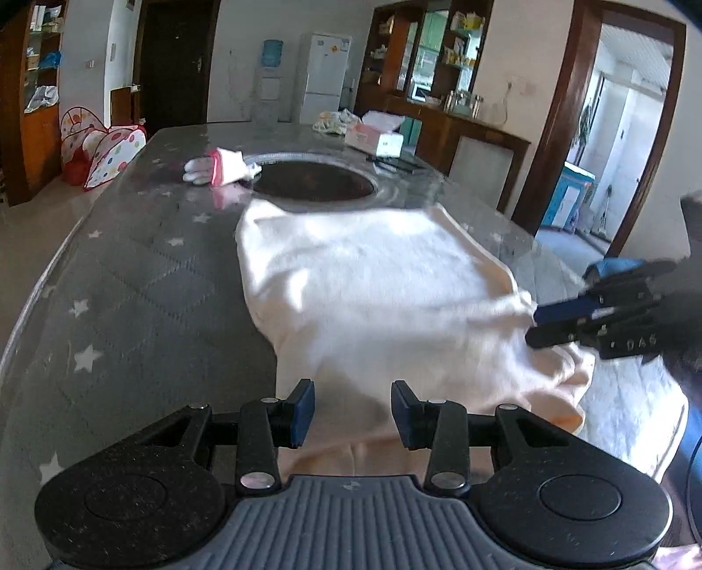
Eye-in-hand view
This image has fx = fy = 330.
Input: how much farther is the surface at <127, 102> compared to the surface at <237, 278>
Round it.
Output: 2.16 metres.
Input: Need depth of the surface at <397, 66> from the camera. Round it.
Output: 3.29 metres.
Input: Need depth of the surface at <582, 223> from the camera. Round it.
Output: 2.99 metres.
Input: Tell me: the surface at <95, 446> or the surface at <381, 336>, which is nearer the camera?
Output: The surface at <95, 446>.
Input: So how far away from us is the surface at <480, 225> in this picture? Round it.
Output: 0.48 metres.
